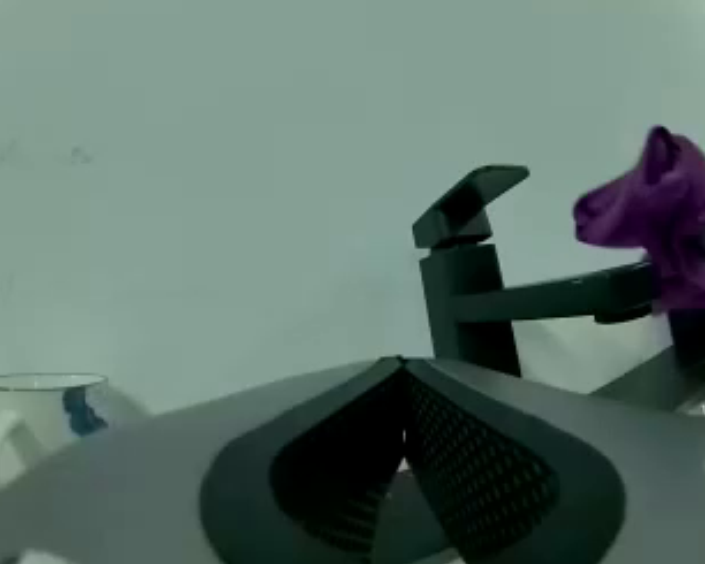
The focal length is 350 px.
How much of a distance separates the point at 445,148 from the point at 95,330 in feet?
1.05

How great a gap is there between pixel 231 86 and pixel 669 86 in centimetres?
79.4

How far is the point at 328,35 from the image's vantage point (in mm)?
286

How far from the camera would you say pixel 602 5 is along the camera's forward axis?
17.09 inches

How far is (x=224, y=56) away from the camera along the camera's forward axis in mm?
262

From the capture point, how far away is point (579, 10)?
40.6 cm

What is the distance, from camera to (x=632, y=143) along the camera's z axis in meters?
0.38

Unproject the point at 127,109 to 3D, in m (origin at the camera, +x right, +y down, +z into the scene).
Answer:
(-0.189, -0.129, 0.240)

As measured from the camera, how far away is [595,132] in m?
0.36

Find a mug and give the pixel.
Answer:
(42, 422)

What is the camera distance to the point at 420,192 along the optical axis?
28.9 centimetres

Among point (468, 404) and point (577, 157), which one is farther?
point (577, 157)

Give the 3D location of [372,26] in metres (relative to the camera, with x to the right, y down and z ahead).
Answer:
(0.014, -0.265, 0.299)

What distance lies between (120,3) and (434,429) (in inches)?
16.45

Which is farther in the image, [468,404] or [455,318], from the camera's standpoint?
[455,318]

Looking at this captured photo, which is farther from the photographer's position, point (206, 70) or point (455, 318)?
point (206, 70)

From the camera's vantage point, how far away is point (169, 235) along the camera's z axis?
24.2 centimetres

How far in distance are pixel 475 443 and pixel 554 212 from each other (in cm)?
32.3
